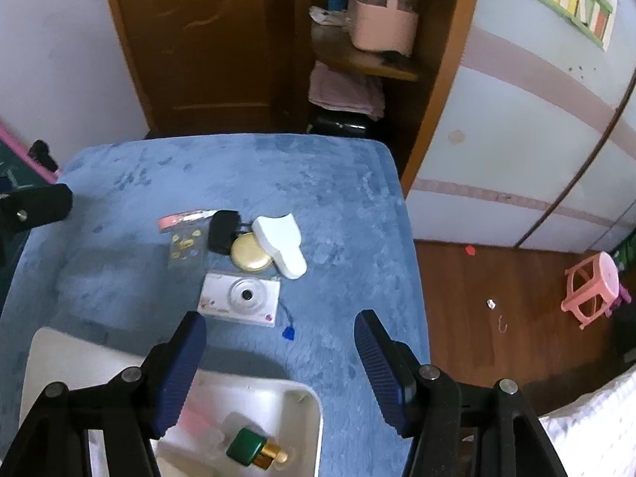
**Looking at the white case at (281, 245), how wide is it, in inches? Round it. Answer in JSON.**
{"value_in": 2}

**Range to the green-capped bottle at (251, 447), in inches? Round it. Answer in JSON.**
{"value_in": 8}

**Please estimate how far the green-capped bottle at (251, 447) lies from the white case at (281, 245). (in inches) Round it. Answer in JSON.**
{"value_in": 9}

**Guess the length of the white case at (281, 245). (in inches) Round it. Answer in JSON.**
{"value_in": 3}

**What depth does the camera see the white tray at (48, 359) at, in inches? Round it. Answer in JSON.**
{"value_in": 9}

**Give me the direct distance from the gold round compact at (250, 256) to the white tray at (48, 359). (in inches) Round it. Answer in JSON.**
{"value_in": 11}

